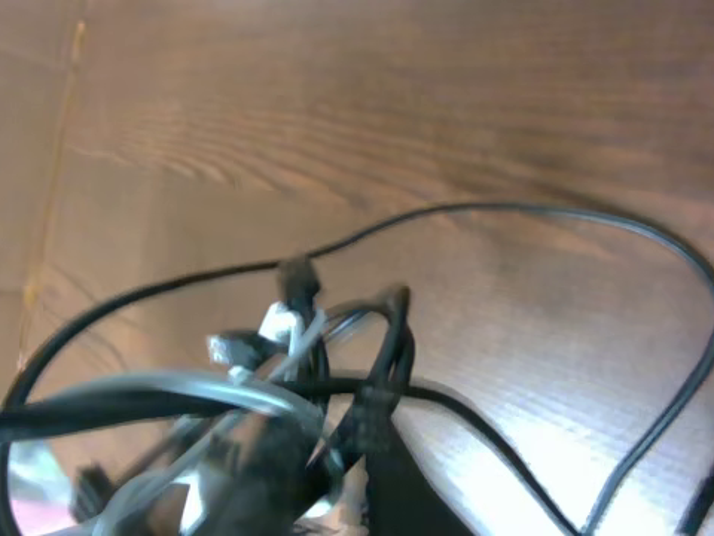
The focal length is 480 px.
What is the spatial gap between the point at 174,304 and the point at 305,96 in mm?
261

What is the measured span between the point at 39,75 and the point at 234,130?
0.526 m

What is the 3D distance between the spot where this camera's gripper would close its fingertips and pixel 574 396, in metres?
0.201

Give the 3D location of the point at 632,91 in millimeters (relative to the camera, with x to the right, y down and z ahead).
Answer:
(138, -88, 250)

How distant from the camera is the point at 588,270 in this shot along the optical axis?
25.5cm

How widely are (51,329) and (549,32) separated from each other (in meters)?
0.796

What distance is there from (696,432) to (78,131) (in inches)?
33.25

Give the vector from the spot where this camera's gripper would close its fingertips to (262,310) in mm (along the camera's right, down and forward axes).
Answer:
(-75, 2, 320)

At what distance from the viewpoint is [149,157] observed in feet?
1.888

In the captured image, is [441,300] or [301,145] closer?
[441,300]

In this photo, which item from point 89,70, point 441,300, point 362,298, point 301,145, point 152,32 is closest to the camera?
point 441,300

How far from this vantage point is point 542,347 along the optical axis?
266 mm

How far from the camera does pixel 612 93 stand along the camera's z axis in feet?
0.838

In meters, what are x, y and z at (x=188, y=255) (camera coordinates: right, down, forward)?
(-0.178, -0.013, 0.498)

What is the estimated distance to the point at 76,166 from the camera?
2.407ft

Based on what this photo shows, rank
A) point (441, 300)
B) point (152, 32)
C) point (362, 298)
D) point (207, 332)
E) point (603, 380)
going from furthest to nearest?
point (152, 32) > point (207, 332) > point (362, 298) > point (441, 300) > point (603, 380)

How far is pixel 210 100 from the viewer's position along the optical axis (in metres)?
0.500

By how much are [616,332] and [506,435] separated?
0.081m

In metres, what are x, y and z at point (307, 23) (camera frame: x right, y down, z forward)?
(-0.043, -0.212, 0.413)

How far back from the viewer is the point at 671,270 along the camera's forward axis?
0.233 meters

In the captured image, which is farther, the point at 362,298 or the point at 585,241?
the point at 362,298

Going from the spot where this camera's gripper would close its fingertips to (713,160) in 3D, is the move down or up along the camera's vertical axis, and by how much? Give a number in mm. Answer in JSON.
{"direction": "up", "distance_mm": 83}

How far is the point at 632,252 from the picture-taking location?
0.243 metres

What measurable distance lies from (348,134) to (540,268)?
17.7 cm

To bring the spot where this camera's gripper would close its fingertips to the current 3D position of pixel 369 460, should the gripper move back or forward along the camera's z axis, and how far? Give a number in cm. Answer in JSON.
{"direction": "back", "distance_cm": 2.5}

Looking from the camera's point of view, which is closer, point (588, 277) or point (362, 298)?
point (588, 277)

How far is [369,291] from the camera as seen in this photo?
0.343 metres
